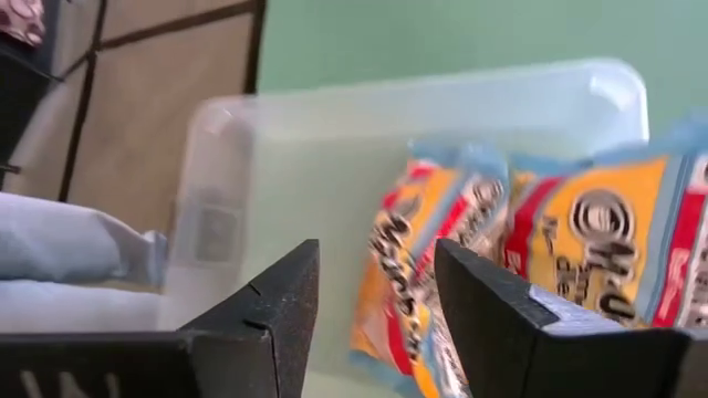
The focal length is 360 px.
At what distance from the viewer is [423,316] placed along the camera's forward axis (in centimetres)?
16.0

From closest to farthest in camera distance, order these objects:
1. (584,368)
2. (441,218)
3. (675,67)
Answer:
1. (584,368)
2. (441,218)
3. (675,67)

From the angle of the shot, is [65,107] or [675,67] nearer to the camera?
[675,67]

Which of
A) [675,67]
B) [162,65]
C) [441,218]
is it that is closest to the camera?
[441,218]

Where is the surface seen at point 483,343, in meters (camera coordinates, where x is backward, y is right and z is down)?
(-0.078, 0.029, 0.032)

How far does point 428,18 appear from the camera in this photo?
0.274 m

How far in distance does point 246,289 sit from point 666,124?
25.0 cm

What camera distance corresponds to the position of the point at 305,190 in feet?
0.923

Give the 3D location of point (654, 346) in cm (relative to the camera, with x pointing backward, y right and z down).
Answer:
(-4.0, 3.4, 1.7)

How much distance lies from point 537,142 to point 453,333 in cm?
17.0

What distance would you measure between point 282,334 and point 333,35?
0.287 metres

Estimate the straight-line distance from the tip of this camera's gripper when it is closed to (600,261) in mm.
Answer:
85

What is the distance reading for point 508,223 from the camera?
17.5cm

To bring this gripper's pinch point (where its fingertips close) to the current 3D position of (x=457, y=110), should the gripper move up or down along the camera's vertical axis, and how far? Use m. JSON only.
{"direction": "up", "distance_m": 0.072}

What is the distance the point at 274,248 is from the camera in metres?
0.281

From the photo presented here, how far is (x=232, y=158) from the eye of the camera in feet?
0.925

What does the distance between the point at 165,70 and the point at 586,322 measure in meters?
1.896

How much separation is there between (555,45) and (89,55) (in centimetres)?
233.4

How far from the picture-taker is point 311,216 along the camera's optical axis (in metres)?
0.275

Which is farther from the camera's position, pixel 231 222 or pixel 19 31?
pixel 19 31

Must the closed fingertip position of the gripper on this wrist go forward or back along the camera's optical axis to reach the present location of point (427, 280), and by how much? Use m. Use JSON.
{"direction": "forward", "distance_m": 0.051}

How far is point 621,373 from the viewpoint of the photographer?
45 millimetres

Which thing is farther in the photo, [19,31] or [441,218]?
[19,31]

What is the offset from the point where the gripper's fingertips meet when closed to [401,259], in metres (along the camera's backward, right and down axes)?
(-0.052, 0.011, 0.008)

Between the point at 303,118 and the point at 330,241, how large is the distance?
0.298ft

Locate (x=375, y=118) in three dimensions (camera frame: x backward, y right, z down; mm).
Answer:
(-241, 16, -53)

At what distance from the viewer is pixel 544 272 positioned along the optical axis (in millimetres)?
155
